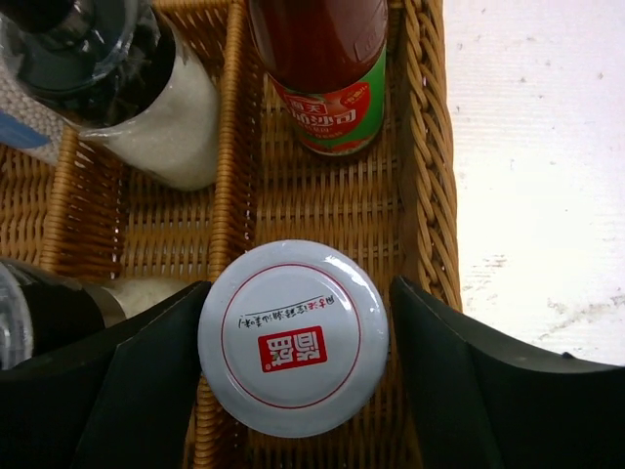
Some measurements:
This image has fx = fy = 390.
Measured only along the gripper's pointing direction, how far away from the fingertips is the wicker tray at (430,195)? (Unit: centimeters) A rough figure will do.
4cm
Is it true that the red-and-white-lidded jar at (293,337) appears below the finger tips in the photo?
yes
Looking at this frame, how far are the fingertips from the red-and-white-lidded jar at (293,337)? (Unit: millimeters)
39mm
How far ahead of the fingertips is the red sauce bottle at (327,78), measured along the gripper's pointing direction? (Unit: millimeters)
60mm
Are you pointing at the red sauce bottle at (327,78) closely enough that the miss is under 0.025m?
no
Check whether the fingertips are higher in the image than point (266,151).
no
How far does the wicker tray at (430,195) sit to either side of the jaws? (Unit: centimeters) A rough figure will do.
6cm to the right
